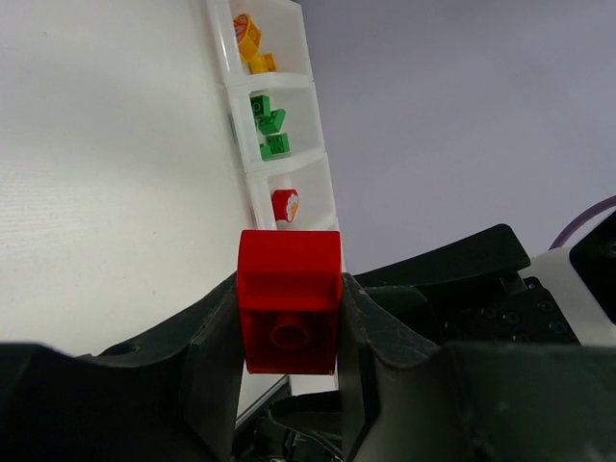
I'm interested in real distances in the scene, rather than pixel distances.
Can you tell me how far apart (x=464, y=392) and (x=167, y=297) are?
0.447 meters

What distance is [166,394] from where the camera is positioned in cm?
5.9

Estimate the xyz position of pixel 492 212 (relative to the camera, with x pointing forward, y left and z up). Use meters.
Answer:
(0.668, -0.336, 0.044)

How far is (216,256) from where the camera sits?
518 mm

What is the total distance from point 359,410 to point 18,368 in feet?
0.202

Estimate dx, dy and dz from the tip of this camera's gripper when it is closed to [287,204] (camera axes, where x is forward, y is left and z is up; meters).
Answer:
(0.475, 0.023, 0.070)

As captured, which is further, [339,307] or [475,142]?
[475,142]

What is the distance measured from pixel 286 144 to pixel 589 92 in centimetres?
48.6

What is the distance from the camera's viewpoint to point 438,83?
0.678m

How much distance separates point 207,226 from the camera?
0.506 meters

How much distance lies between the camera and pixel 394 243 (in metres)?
0.755

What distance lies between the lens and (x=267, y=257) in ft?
0.382

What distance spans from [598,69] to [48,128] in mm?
742

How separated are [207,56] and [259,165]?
16.3 cm

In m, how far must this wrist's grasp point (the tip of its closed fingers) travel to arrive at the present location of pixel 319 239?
0.035

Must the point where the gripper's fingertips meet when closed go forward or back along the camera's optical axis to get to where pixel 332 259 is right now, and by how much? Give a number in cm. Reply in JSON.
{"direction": "back", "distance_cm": 3.4}

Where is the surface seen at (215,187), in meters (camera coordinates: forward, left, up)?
(0.520, 0.123, 0.068)

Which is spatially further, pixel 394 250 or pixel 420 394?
pixel 394 250

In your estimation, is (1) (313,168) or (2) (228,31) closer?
(2) (228,31)

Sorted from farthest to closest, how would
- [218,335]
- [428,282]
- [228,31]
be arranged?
[228,31], [428,282], [218,335]

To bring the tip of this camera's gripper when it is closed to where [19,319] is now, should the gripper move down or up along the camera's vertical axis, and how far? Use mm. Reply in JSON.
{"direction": "down", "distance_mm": 51}

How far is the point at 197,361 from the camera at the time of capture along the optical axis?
0.246 feet

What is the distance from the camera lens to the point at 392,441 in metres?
0.061

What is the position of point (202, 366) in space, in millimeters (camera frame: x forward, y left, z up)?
(79, 21, -27)

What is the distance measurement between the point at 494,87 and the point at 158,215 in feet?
1.913

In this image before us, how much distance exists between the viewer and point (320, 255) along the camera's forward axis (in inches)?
4.60

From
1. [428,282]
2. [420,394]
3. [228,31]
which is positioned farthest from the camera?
[228,31]
